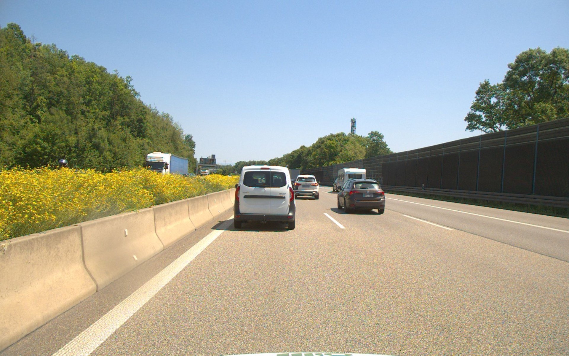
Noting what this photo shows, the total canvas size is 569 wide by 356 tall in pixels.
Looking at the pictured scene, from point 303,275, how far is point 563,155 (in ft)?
78.4

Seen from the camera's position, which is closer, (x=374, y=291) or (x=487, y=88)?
(x=374, y=291)

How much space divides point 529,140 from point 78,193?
2941 cm

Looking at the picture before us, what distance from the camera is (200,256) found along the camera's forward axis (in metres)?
8.88

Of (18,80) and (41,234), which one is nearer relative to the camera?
(41,234)

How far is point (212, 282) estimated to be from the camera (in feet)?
22.3

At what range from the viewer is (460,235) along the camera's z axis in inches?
516

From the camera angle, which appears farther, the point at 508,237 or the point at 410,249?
the point at 508,237

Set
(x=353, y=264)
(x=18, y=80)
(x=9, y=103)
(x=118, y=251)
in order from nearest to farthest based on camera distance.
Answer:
1. (x=118, y=251)
2. (x=353, y=264)
3. (x=9, y=103)
4. (x=18, y=80)

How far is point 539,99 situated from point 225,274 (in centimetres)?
6863

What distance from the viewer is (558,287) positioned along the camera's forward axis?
6.86 metres

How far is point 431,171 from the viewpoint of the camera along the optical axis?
47.9 meters

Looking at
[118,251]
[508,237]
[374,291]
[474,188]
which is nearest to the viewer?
[374,291]

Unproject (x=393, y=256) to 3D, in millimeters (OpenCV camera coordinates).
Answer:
(2054, 1520, 9440)

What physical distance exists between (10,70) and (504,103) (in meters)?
76.3

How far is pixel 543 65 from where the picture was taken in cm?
6513

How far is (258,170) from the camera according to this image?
12808 mm

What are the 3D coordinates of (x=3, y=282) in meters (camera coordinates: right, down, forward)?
(-2.55, 0.91, 4.26)

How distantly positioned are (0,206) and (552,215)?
23.3 m

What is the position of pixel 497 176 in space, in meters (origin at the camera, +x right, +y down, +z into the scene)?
(14.69, 0.08, 33.70)

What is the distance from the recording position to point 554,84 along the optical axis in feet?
226

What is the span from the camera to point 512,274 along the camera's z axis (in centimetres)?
774

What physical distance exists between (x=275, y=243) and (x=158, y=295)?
4983 mm
